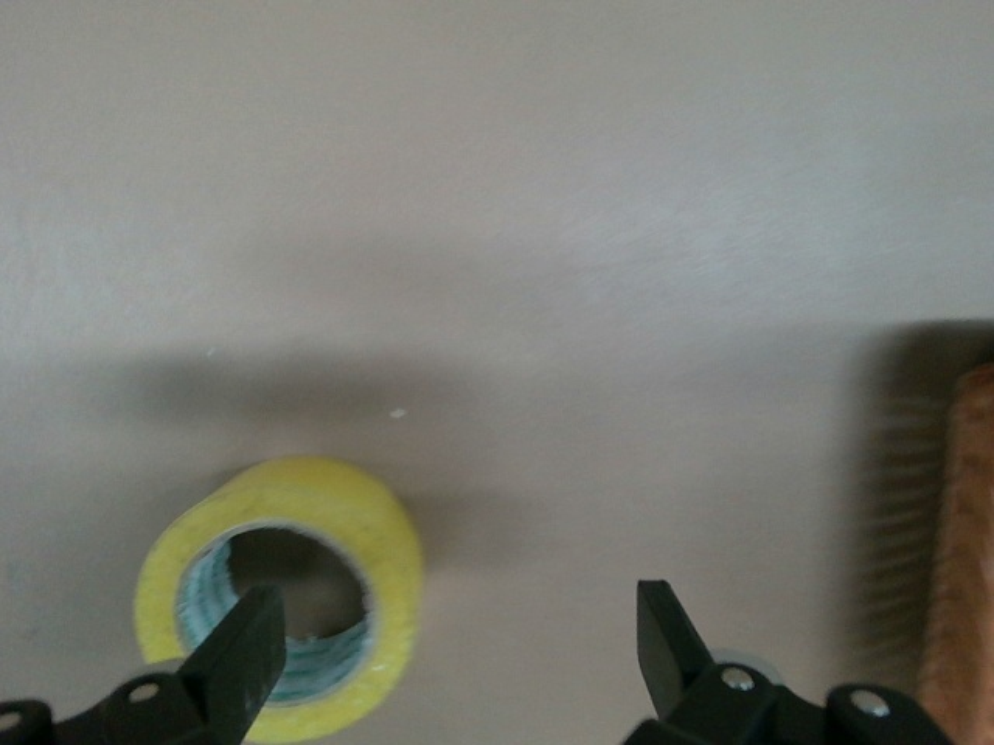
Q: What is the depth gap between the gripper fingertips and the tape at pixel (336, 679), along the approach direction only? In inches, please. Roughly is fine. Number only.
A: 3
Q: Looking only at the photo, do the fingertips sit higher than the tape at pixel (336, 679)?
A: yes
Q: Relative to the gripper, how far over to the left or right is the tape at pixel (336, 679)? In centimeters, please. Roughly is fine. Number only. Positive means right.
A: -6
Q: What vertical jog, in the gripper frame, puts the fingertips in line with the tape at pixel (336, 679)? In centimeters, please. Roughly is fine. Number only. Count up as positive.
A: -8
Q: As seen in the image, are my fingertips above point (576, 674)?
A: yes
